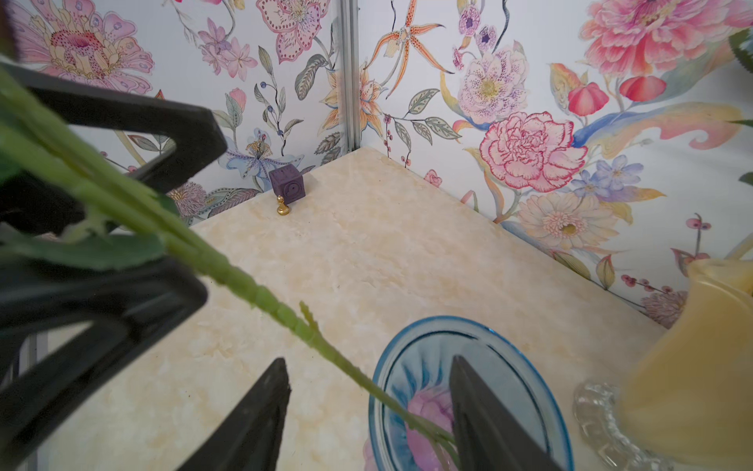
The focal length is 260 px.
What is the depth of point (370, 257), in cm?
48.9
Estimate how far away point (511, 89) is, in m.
0.423
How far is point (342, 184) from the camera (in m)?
0.639
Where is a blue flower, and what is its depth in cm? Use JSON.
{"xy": [618, 174], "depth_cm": 36.7}
